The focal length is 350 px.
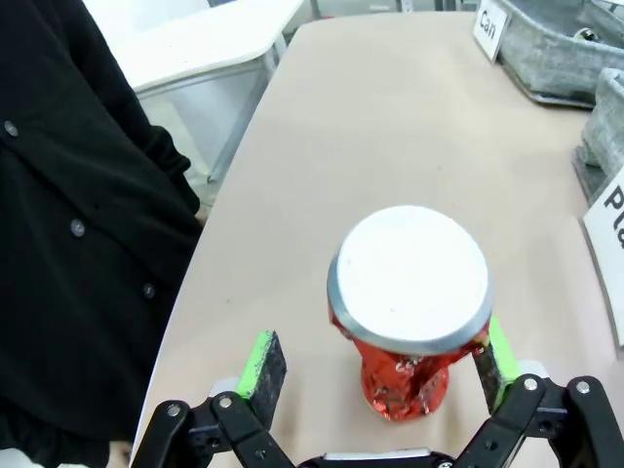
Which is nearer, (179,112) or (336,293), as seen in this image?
(336,293)

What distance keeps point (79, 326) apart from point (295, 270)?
19.2 cm

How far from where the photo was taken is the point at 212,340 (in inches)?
9.40

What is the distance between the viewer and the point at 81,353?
250mm

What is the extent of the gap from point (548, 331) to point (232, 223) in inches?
10.34

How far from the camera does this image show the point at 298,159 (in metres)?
0.34

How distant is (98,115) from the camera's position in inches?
11.02

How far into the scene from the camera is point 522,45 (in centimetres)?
30.6

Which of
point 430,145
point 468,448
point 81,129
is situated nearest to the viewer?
point 468,448

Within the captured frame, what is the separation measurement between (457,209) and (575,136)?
7.07 inches

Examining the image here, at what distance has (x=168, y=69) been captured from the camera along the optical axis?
0.67 m

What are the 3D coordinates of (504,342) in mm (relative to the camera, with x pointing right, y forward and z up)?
(68, 109, -37)

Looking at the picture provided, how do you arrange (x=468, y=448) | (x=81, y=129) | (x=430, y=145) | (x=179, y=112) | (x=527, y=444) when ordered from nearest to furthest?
1. (x=468, y=448)
2. (x=527, y=444)
3. (x=81, y=129)
4. (x=430, y=145)
5. (x=179, y=112)

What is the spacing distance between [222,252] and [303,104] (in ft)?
0.71

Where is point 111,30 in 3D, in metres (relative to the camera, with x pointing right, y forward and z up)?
(-0.924, 1.241, 0.962)

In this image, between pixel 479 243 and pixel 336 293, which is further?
pixel 479 243

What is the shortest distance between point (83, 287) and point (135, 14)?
1.59 m

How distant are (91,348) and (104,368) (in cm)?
2.6

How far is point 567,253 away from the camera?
21.5 centimetres

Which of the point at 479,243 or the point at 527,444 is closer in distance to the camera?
the point at 527,444

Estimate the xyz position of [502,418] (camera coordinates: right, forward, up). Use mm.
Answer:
(50, 75, -47)

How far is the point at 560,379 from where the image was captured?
0.546 ft

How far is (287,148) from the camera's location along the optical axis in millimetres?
356
